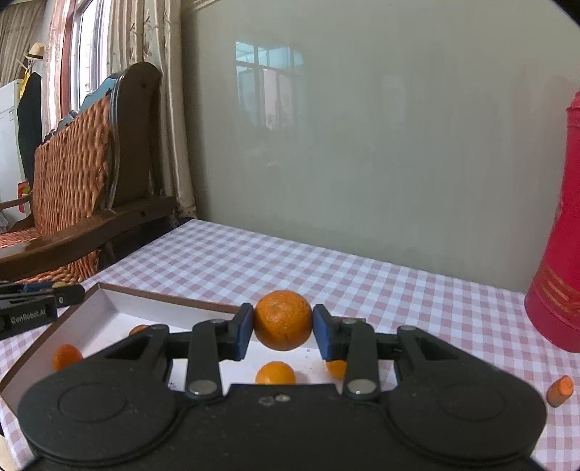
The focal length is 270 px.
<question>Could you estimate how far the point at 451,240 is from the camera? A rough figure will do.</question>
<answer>15 inches from the camera.</answer>
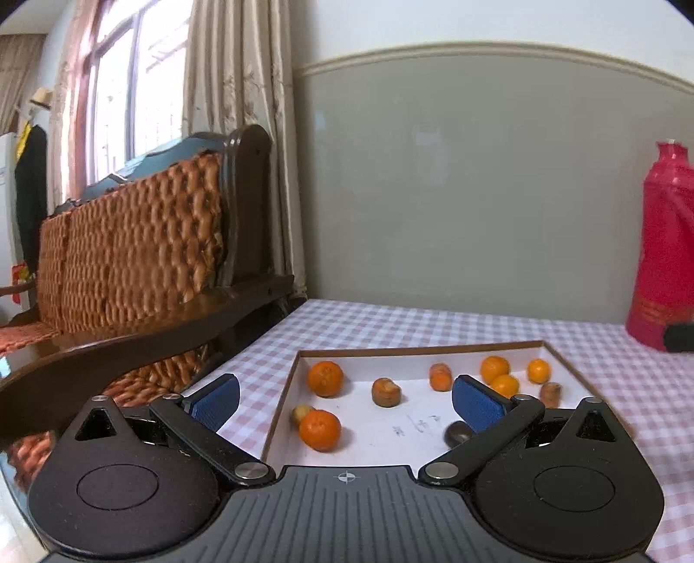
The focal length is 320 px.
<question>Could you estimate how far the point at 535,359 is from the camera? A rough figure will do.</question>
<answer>14 inches from the camera.</answer>
